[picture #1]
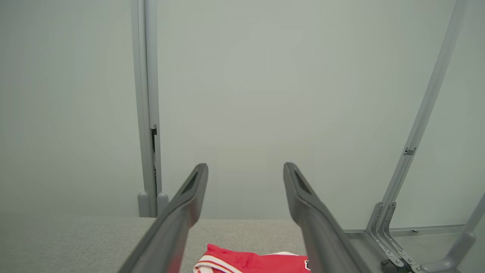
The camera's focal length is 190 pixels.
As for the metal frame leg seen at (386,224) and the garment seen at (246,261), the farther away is the metal frame leg.
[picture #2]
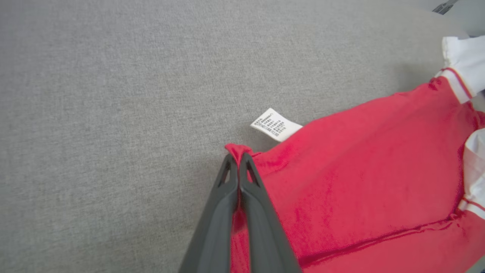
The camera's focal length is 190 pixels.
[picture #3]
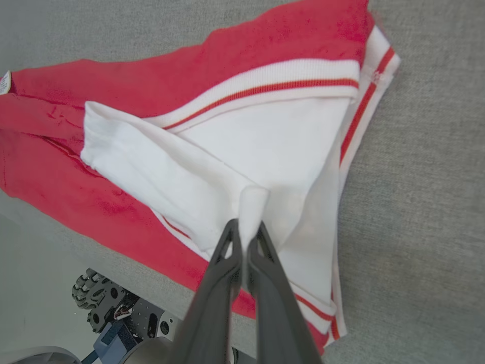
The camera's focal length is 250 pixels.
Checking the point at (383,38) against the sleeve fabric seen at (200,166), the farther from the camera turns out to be the sleeve fabric seen at (200,166).
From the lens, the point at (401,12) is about 12.9 cm away.
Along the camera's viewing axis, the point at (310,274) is 13.5 cm out.
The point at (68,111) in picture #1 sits 56.3 cm from the camera.
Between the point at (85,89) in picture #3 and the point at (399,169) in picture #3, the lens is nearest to the point at (399,169) in picture #3.
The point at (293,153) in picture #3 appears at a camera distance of 14.3 cm.
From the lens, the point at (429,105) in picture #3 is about 12.0 cm away.
